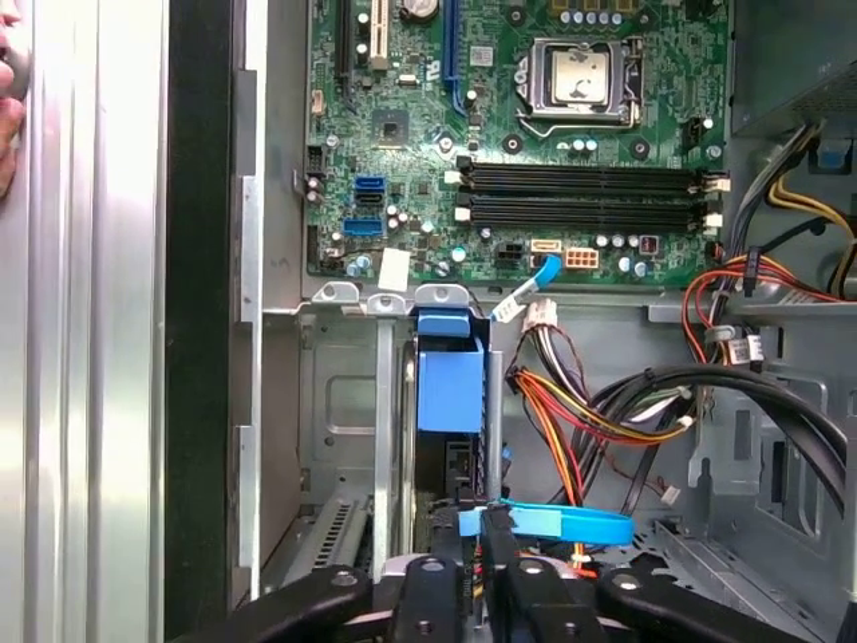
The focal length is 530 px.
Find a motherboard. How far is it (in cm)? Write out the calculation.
Position in the image: (492, 137)
Endpoints: (308, 143), (725, 143)
Span in the image = 725 - 308 = 417 px
Physical span ≈ 25.0 cm
Distance = focal length × physical span / span in the image = 530 × 25.0 / 417 = 31.8 cm
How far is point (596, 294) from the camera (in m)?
0.33
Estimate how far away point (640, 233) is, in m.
0.31
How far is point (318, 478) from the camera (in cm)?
33.1
